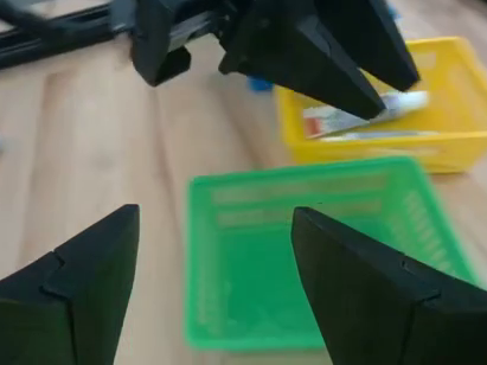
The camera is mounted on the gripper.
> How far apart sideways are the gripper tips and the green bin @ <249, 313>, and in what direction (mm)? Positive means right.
31
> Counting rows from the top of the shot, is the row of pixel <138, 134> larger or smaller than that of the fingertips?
smaller
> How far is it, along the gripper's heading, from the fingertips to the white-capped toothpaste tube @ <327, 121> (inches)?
9
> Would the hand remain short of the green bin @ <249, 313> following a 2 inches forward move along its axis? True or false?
true
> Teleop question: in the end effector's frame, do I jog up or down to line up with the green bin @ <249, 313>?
down
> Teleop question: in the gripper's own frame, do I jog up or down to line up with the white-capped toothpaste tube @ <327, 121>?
down
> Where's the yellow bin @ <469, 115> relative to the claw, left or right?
right
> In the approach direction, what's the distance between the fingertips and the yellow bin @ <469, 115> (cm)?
19
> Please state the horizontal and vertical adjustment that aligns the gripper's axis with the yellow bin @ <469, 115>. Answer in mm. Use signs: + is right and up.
209, -21
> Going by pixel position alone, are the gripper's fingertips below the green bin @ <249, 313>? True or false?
false
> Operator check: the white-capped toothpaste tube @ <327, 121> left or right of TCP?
right
